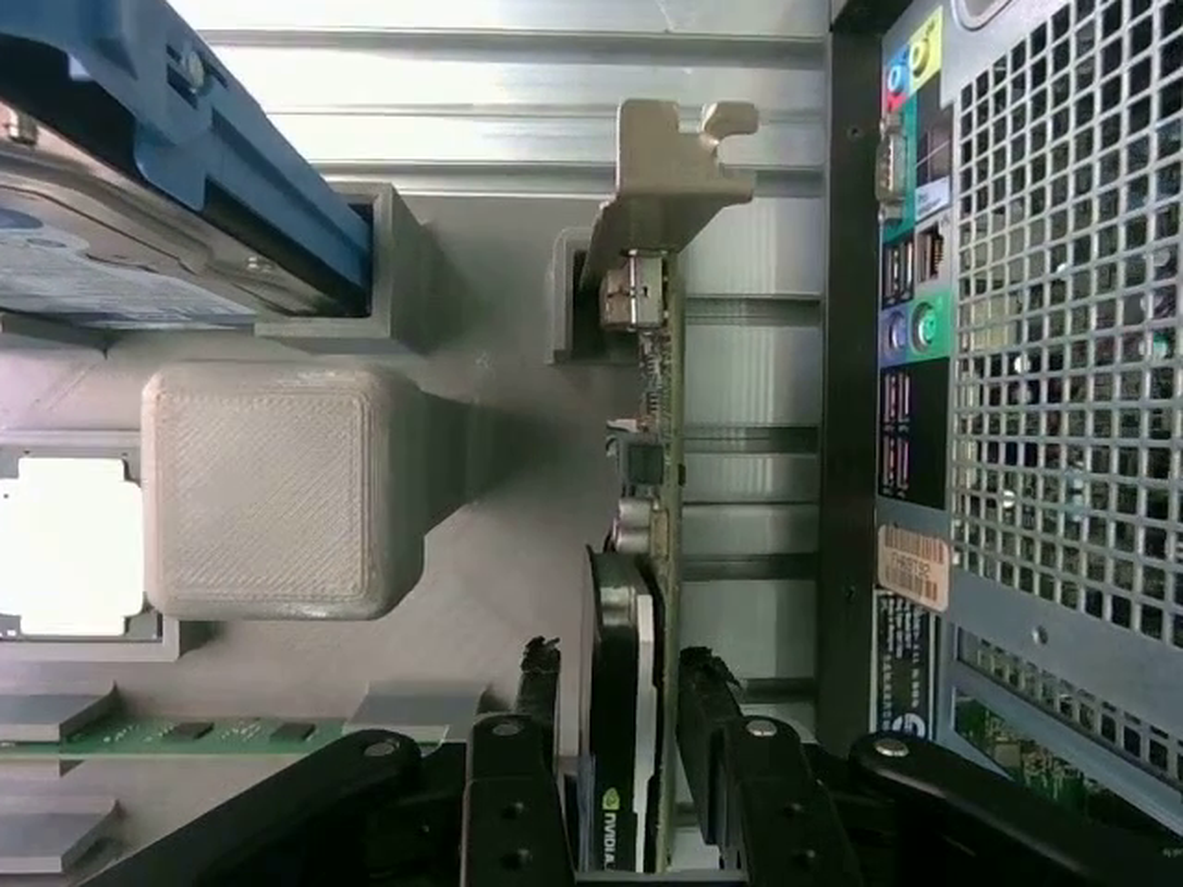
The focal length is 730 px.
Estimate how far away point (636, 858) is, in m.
0.146
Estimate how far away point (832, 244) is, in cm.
20.5
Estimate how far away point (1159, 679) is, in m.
0.110
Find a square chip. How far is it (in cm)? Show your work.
Pixel: (65, 547)
Edges: (73, 459), (73, 638)
Size in pixels = 638 - 459 = 179 px
Actual size ≈ 5.0 cm
Depth = focal length · actual size / size in pixels = 730 · 5.0 / 179 = 20.4 cm
